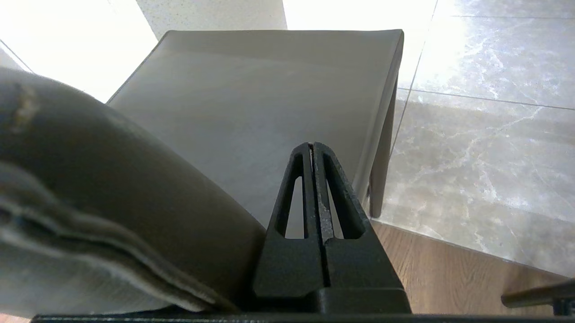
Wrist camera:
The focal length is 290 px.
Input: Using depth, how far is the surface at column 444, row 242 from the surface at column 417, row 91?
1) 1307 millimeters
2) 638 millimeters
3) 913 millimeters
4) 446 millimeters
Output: 2) 638 millimeters
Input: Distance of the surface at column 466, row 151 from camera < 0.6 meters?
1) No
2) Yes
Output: 1) No
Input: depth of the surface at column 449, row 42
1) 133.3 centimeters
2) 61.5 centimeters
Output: 1) 133.3 centimeters
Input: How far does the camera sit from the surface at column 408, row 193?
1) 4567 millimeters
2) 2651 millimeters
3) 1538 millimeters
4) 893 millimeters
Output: 4) 893 millimeters
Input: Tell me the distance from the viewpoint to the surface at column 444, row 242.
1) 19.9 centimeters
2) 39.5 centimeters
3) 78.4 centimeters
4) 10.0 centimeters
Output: 3) 78.4 centimeters
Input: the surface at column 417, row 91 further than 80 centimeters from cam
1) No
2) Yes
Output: 2) Yes
